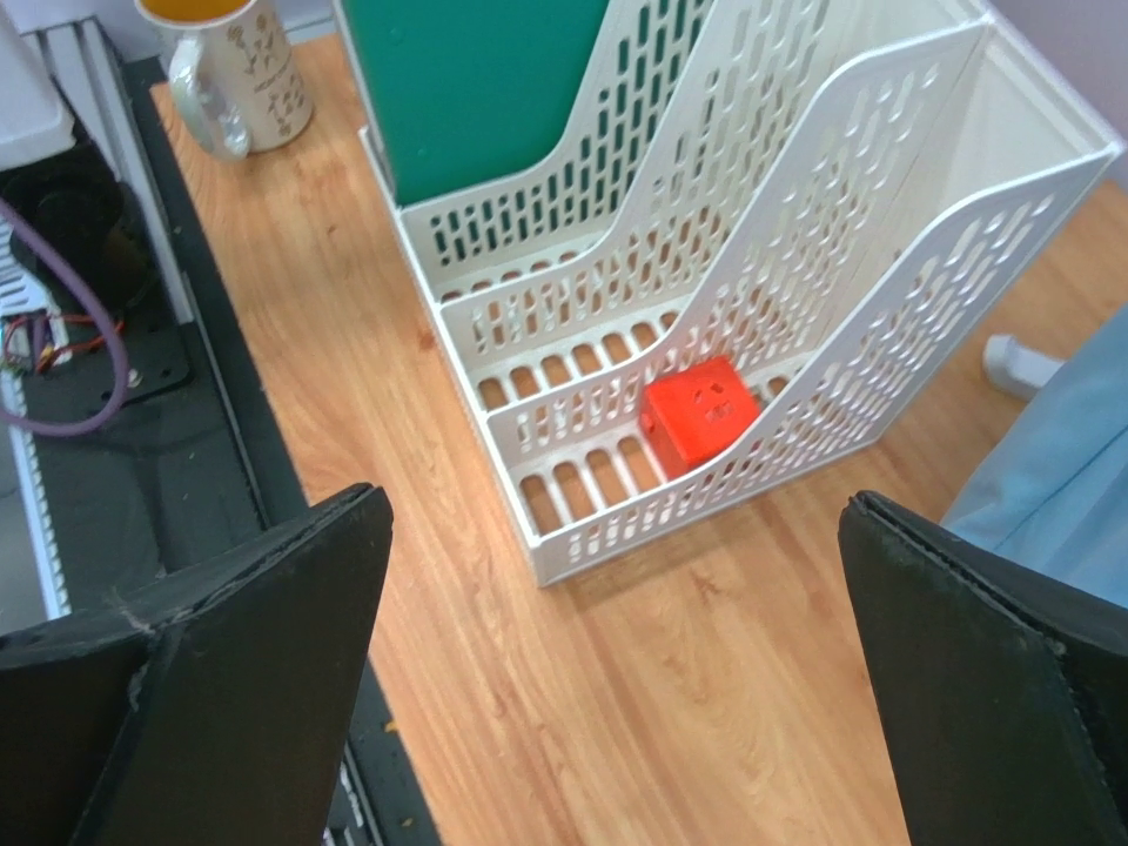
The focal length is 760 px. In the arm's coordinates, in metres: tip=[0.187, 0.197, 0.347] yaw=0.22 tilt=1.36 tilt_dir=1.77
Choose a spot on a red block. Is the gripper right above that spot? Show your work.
Red block: pixel (700, 409)
Going straight down, the gripper lands at: (581, 709)
Offset right in the image ≈ 0.068 m
Offset up in the image ≈ 0.166 m
Image right, in the arm's axes = (cos(yaw), sin(yaw)) = (cos(0.22), sin(0.22)) = (0.976, 0.218)
Image up, in the arm's axes = (-sin(yaw), cos(yaw)) = (-0.218, 0.976)
Move = offset right × image right + offset up × image up = 0.068 × (0.976, 0.218) + 0.166 × (-0.218, 0.976) = (0.030, 0.177) m
Goal = tip + move = (0.187, 0.197) + (0.030, 0.177) = (0.217, 0.374) m
Length of the move = √(0.030² + 0.177²) = 0.180 m
Lined up (within 0.02 m)? 0.180 ≥ 0.02, so no
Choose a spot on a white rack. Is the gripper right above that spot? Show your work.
White rack: pixel (878, 150)
Going straight down, the gripper lands at: (581, 709)
Offset right in the image ≈ 0.134 m
Offset up in the image ≈ 0.230 m
Image right, in the arm's axes = (cos(yaw), sin(yaw)) = (cos(0.22), sin(0.22)) = (0.976, 0.218)
Image up, in the arm's axes = (-sin(yaw), cos(yaw)) = (-0.218, 0.976)
Move = offset right × image right + offset up × image up = 0.134 × (0.976, 0.218) + 0.230 × (-0.218, 0.976) = (0.081, 0.254) m
Goal = tip + move = (0.187, 0.197) + (0.081, 0.254) = (0.268, 0.451) m
Length of the move = √(0.081² + 0.254²) = 0.267 m
Lined up (within 0.02 m)? 0.267 ≥ 0.02, so no
